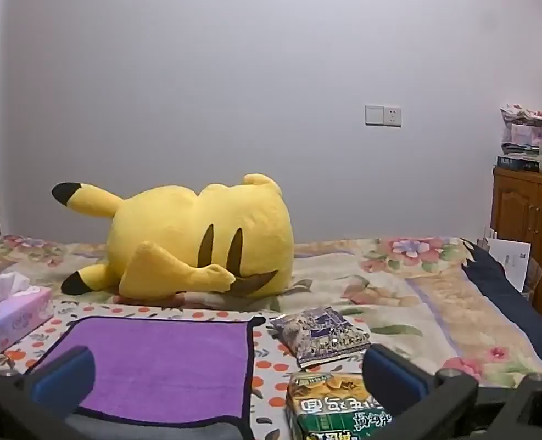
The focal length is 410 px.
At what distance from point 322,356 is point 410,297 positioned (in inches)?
14.11

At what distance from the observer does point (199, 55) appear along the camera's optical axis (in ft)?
5.720

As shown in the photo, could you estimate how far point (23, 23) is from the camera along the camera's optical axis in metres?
1.695

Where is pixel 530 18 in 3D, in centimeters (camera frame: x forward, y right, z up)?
(163.9, 139.7, 109.1)

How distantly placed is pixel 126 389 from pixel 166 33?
171.3 cm

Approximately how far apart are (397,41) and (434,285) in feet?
4.310

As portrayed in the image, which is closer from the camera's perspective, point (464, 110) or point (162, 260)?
point (162, 260)

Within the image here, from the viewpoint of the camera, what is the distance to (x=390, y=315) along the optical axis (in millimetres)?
705

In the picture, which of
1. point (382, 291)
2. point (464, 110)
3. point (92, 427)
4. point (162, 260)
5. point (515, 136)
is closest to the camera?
point (92, 427)

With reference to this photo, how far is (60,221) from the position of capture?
1889 mm

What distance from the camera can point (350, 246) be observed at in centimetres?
110.6

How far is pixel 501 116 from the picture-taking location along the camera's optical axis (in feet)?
5.737

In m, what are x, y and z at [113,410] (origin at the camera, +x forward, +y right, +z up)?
(0.392, -0.172, -0.211)

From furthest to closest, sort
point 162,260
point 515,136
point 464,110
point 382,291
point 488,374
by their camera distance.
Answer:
point 464,110, point 515,136, point 382,291, point 162,260, point 488,374

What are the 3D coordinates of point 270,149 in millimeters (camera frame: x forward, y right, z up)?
(1817, 0, 318)

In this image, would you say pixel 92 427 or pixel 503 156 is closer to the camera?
pixel 92 427

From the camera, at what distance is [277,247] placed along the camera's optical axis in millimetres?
772

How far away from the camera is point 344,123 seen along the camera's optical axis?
5.876 feet

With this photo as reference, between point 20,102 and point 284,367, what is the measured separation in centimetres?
200.3

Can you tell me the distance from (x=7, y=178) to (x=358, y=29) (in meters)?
1.927

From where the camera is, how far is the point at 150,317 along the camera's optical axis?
65.8cm

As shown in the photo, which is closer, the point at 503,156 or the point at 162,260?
the point at 162,260

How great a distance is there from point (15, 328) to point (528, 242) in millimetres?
1783
